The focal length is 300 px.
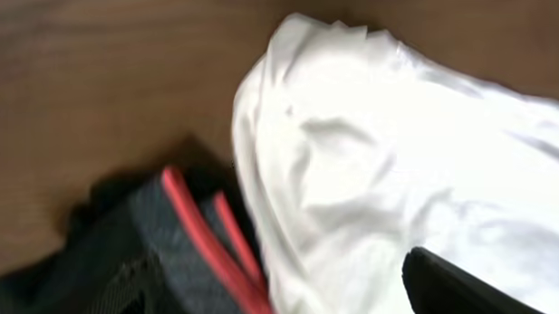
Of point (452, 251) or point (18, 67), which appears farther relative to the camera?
point (18, 67)

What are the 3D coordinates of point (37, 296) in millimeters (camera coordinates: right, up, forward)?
(-199, -115, 241)

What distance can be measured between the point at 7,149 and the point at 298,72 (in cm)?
36.2

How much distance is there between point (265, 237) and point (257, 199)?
40 millimetres

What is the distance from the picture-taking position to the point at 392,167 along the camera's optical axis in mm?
286

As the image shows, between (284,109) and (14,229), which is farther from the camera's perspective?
(14,229)

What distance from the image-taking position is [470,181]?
0.275 metres

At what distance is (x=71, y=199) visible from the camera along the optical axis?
0.346 meters

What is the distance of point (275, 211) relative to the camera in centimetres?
30.7

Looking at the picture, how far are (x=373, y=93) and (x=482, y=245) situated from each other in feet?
0.588

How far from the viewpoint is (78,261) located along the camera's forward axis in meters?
0.249

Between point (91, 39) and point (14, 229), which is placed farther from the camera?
point (14, 229)

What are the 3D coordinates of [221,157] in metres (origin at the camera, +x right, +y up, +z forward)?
(-0.061, 0.000, 0.313)

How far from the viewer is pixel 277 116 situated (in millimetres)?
301

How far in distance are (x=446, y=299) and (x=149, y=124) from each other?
321 mm

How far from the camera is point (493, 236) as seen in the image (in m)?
0.274

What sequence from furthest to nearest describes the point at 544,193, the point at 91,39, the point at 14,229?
the point at 14,229
the point at 91,39
the point at 544,193

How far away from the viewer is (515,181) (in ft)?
0.882

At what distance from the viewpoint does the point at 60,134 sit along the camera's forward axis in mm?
344

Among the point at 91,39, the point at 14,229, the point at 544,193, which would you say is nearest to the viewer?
the point at 544,193

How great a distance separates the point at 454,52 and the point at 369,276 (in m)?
0.232

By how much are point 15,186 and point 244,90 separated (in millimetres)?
308

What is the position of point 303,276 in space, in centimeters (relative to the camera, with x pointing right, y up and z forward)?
(2.5, -12.5, 30.6)
